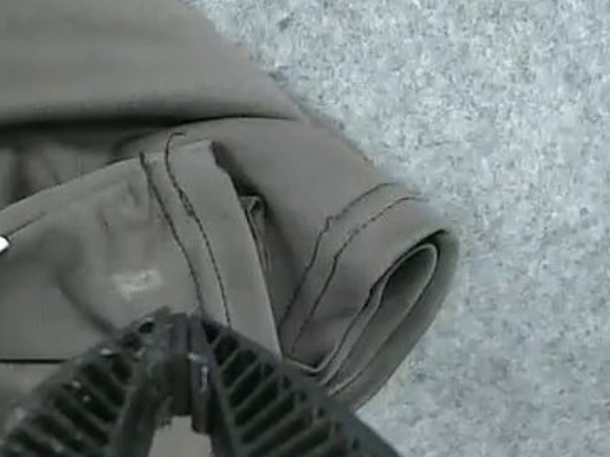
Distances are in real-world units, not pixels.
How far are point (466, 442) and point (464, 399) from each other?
16 millimetres

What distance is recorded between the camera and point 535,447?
0.270 m

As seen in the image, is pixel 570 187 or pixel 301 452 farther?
pixel 570 187

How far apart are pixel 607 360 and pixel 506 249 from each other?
54 mm

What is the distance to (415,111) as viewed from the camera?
0.246 m

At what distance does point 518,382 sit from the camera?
26.6cm

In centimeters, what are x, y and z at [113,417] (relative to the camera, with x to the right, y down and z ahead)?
(-2.6, 2.6, 10.4)

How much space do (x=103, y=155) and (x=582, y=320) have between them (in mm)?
167

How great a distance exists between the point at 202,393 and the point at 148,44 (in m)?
0.127

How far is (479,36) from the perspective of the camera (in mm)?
247

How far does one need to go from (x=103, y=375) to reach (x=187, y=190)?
0.111 meters

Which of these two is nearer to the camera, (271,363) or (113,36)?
(271,363)

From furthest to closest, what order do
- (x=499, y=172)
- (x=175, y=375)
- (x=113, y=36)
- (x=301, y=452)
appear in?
(x=499, y=172)
(x=113, y=36)
(x=175, y=375)
(x=301, y=452)

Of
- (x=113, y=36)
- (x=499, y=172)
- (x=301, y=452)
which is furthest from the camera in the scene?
(x=499, y=172)

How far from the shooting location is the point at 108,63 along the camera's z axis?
21.3cm

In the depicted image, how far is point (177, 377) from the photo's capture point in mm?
123

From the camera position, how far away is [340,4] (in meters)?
0.237

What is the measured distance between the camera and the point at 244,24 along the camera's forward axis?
0.760ft

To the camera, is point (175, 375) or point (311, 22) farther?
point (311, 22)

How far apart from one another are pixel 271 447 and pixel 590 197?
0.192m

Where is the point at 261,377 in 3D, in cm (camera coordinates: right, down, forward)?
(-0.7, 2.3, 11.7)

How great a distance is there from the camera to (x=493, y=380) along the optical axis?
0.865 feet

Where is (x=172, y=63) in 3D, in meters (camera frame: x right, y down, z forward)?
(-0.038, -0.047, 0.216)
